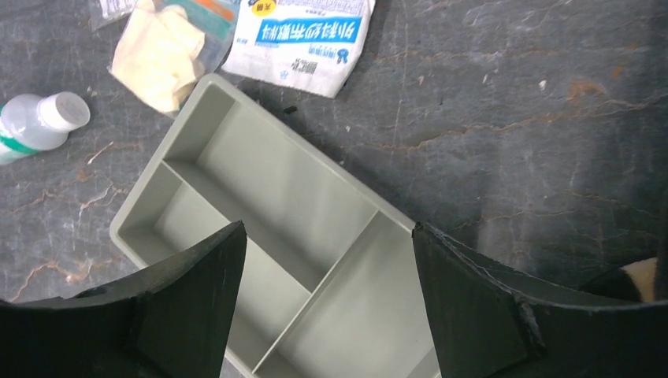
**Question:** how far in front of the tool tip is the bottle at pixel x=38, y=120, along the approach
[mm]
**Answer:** approximately 131mm

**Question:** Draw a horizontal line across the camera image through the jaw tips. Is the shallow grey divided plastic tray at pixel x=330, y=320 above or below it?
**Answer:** below

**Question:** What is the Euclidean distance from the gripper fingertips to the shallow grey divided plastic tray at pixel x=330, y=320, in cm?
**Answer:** approximately 11.4cm

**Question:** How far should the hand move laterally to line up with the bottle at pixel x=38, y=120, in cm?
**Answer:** 23.2cm to the left

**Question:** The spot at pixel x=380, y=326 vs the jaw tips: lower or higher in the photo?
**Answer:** lower

